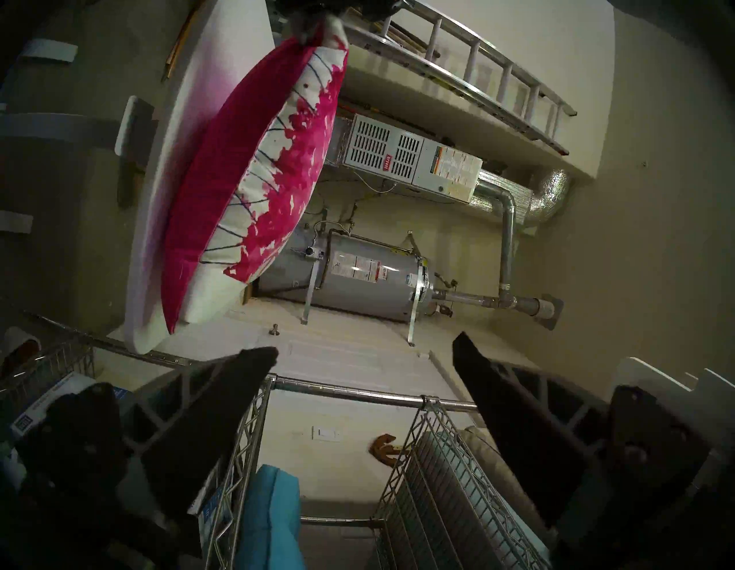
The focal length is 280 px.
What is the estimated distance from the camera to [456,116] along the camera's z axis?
1982mm

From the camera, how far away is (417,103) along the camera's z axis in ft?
6.47

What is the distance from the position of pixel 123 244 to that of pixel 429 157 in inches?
77.13

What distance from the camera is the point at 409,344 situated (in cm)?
217.2

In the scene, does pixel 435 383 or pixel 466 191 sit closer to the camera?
pixel 435 383

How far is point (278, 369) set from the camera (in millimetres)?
1449

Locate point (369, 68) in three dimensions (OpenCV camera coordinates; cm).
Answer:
(3.8, -136.9, 169.4)

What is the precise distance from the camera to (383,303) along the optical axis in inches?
91.23

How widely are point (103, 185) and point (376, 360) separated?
1754mm

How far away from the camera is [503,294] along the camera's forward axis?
7.536 ft

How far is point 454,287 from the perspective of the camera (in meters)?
2.87

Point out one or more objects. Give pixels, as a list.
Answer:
- cushion [254,167]

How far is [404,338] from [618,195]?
2.10 meters

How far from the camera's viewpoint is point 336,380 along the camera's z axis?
1.49 metres

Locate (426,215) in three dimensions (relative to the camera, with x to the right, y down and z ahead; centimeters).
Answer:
(60.9, -60.9, 269.1)

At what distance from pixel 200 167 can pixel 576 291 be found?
2720mm

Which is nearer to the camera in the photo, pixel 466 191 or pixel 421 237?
pixel 466 191

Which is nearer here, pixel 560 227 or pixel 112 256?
pixel 112 256
